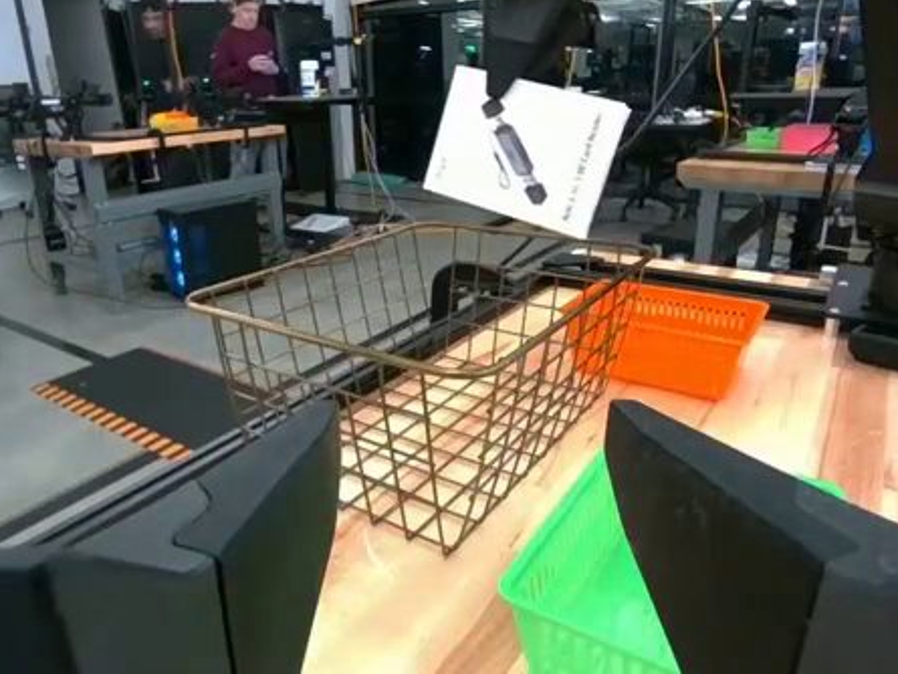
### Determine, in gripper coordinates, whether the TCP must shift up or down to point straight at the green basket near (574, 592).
down

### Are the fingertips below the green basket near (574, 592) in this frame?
no

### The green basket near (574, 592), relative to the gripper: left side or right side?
right

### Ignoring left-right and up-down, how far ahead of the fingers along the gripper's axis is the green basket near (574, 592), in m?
0.15

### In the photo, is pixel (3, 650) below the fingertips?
yes

